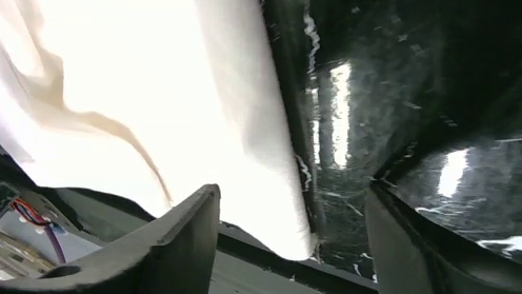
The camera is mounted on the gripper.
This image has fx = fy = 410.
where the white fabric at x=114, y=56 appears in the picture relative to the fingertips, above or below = above
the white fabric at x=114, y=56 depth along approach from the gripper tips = 4 centimeters
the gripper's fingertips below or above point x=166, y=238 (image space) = above
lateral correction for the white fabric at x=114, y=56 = left
